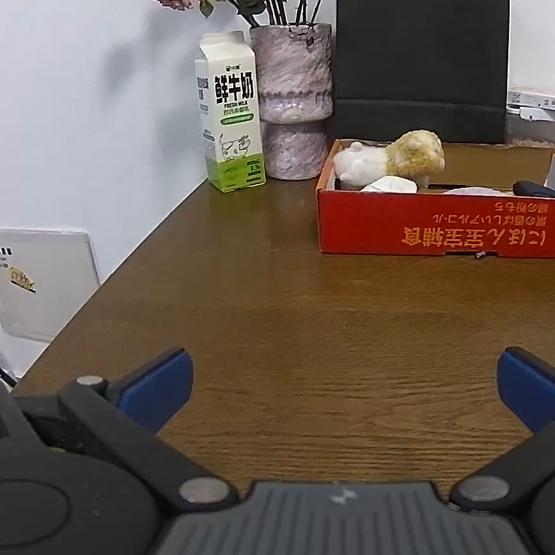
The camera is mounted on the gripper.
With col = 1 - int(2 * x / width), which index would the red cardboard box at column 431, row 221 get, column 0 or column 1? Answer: column 0
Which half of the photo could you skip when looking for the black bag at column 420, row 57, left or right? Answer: left
